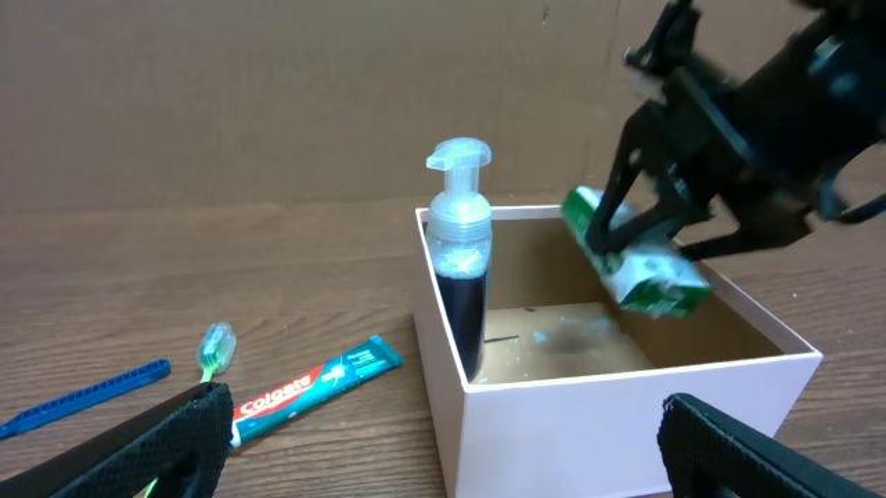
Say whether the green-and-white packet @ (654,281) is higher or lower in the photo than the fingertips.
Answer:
higher
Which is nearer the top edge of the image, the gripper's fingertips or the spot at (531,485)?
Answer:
the gripper's fingertips
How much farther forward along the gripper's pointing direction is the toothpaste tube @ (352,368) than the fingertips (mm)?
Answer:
180
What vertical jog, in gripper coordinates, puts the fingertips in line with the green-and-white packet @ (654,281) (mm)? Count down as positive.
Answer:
48
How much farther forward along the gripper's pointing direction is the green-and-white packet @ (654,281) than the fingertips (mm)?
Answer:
137
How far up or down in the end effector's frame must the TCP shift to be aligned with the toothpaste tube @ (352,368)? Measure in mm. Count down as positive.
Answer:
144
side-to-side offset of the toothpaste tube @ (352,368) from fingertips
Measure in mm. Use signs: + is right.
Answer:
-65
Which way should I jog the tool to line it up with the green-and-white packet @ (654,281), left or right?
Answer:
right
